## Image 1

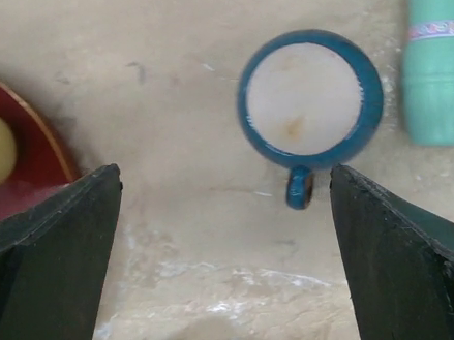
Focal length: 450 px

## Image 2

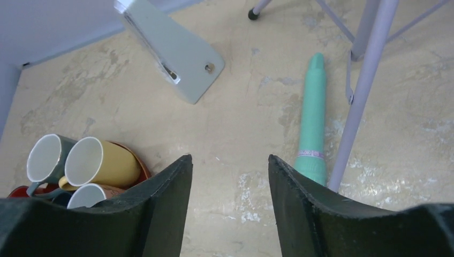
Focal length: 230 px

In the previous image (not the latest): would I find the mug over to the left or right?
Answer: Right
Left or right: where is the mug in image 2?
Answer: Left
